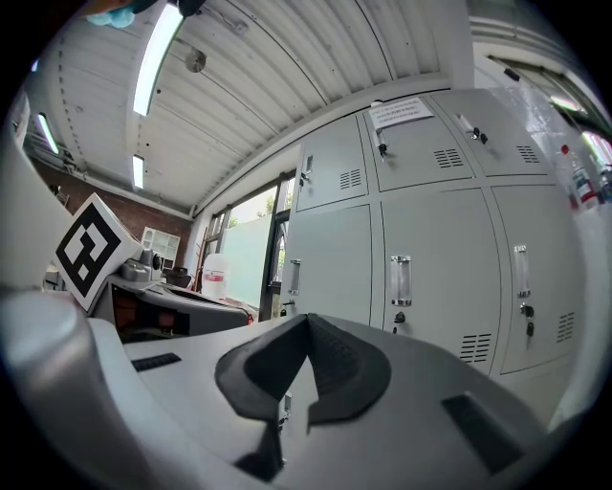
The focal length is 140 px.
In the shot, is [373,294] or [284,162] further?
[284,162]

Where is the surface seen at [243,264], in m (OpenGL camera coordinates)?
(-0.974, -0.319, -2.059)

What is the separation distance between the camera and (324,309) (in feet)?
1.171

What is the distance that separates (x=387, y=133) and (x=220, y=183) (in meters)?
3.052

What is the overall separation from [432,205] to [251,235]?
217.3cm

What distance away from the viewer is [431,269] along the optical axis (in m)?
0.242

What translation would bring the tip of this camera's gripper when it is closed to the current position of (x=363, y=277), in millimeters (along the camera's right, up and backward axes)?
(140, -27, -218)

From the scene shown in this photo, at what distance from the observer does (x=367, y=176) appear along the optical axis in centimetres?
38.5

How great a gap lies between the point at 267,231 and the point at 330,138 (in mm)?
1531

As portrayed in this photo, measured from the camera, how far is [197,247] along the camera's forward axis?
3129 mm

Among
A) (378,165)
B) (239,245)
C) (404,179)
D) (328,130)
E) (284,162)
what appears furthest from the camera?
(239,245)

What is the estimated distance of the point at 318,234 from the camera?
434 millimetres

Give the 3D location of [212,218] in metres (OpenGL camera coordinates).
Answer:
(-2.572, 0.674, -3.462)

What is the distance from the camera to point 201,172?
2233mm

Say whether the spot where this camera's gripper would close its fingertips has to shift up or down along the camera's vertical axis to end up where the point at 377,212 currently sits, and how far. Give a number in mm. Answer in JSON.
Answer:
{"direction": "up", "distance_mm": 131}

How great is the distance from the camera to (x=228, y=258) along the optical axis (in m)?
1.412

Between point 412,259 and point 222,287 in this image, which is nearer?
point 412,259

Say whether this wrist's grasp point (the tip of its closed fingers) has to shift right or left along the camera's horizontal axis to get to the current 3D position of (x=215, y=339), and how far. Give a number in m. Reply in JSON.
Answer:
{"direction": "left", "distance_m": 0.038}

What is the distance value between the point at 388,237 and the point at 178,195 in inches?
180.28

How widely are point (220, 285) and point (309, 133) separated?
1.875 metres

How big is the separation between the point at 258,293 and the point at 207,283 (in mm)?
664

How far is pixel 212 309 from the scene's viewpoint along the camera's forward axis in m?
0.110

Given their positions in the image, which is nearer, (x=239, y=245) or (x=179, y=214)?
(x=239, y=245)

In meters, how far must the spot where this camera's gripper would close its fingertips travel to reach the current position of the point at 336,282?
0.271

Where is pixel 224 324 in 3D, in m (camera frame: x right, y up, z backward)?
(-0.078, -0.076, -0.113)

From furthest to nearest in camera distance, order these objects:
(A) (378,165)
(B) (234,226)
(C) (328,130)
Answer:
(B) (234,226) → (C) (328,130) → (A) (378,165)

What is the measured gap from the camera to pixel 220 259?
1.326 meters
